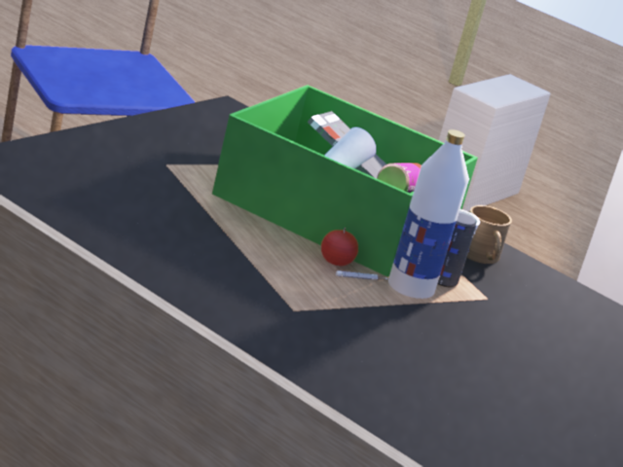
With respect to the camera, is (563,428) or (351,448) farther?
(563,428)

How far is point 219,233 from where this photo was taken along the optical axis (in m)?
2.76

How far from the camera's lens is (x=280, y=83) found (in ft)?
19.11

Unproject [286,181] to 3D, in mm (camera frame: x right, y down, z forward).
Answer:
(-47, -98, 2808)

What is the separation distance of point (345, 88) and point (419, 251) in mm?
3338

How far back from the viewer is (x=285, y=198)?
282.0 cm

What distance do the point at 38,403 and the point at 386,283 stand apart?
0.79m

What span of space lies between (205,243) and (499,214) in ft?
2.01

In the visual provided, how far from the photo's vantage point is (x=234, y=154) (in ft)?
9.35

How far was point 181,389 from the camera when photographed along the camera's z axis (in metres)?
1.98

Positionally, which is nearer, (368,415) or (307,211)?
(368,415)

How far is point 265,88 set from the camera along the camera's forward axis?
5738 mm

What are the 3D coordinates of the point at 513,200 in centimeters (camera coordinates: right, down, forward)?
(71.8, -11.6, 529.2)

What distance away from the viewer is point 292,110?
3052 mm

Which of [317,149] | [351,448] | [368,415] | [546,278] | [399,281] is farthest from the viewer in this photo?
[317,149]

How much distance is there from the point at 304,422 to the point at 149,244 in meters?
0.88

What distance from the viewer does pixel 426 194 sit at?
8.613 ft
